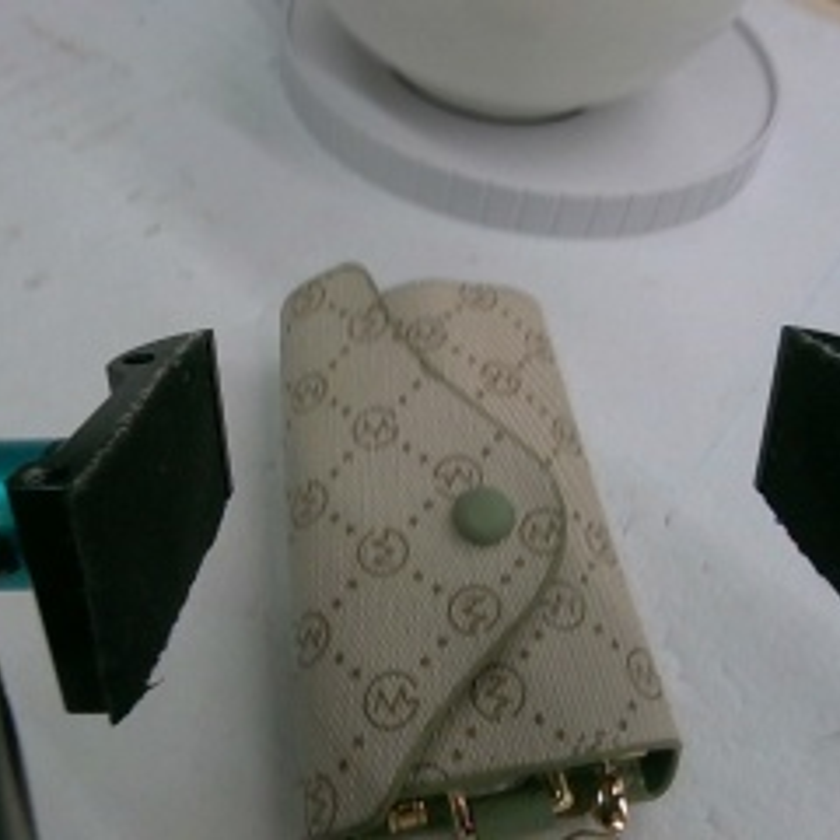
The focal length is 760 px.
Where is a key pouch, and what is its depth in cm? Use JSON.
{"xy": [488, 729], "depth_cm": 11.2}
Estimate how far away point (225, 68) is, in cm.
24.3
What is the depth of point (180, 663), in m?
0.138
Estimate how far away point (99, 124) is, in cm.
22.0
